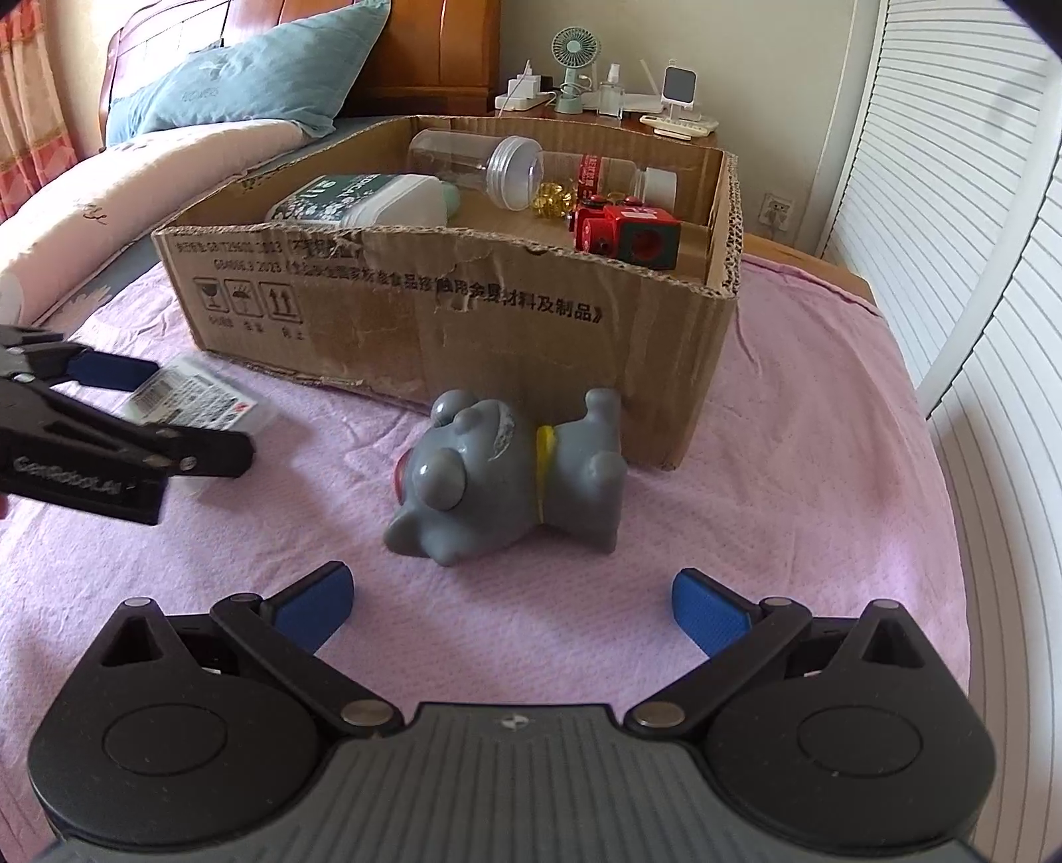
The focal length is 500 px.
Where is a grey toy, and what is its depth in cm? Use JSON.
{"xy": [484, 474], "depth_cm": 13.8}
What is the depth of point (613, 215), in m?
0.229
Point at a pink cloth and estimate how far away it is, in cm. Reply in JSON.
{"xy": [805, 490], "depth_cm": 17.7}
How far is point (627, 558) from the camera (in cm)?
15.9
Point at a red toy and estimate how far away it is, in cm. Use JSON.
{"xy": [628, 232], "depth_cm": 22.9}
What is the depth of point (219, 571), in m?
0.152
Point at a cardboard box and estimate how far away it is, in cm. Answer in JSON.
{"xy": [407, 316], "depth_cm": 16.2}
